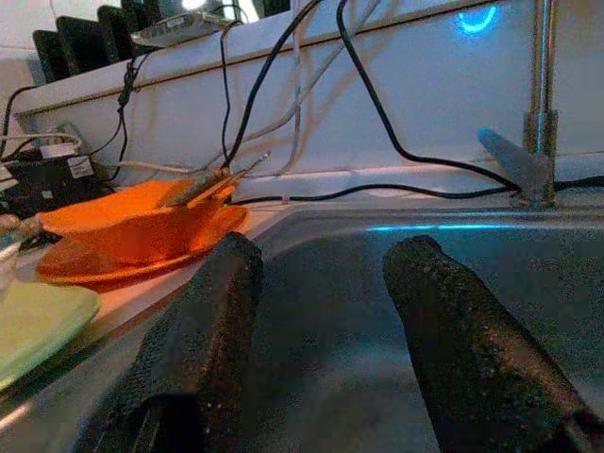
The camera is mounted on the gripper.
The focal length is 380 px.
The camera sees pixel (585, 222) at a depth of 31.4 cm.
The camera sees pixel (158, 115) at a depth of 57.6 cm.
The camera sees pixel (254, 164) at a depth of 53.0 cm.
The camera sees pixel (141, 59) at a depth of 54.0 cm.
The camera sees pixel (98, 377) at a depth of 21.0 cm.
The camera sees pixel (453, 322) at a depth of 7.0 cm.
